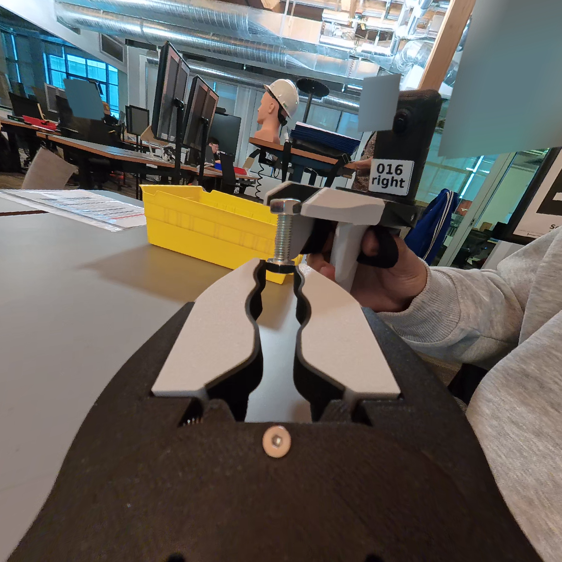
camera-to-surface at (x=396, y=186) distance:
220 millimeters.
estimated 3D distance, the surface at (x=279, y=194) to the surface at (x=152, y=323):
207 millimeters.
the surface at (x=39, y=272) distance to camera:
289 millimeters.
